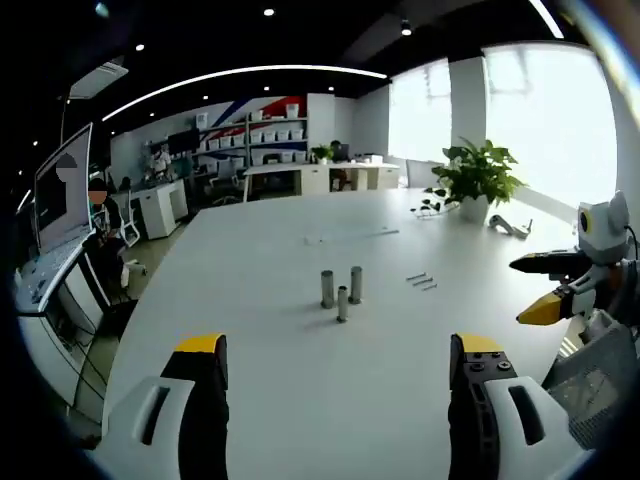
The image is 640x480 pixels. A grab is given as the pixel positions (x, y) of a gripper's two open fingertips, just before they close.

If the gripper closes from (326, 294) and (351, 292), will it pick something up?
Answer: No

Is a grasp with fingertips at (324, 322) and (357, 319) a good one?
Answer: No

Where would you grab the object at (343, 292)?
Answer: [[331, 304], [354, 305]]

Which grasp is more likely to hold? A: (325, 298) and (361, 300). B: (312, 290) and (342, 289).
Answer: B

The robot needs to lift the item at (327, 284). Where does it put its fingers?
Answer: [[310, 288], [344, 290]]

